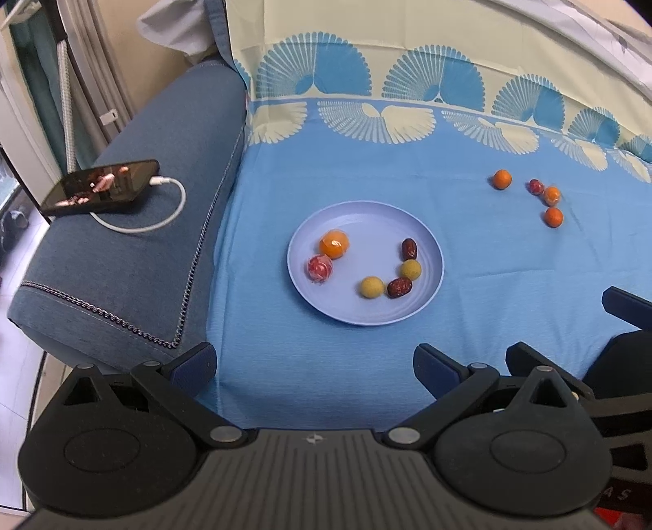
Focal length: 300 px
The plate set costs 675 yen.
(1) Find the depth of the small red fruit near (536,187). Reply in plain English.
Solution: From the viewpoint of this photo, the small red fruit near (536,187) is 45.7 cm away.
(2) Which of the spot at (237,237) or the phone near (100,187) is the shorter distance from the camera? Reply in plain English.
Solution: Between the spot at (237,237) and the phone near (100,187), the one more in the foreground is the phone near (100,187).
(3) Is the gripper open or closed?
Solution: The gripper is open.
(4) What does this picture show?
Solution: A black gripper is held over a blue cloth with a shell-like pattern, where a pale purple plate holds small round and oval items in red, orange, yellow and brown, with a few more lying on the cloth and a phone on a padded blue-grey surface to the left.
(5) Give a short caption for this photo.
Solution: Small colourful fruit-like items on and around a plate on a blue cloth, seen from above a gripper.
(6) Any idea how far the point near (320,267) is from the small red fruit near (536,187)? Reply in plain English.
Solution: The point near (320,267) and the small red fruit near (536,187) sit about 45.9 cm from each other.
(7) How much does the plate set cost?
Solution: It costs 675 yen.
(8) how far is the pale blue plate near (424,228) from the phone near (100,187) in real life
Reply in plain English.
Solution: distance from the phone near (100,187) to the pale blue plate near (424,228) is roughly 41.4 cm
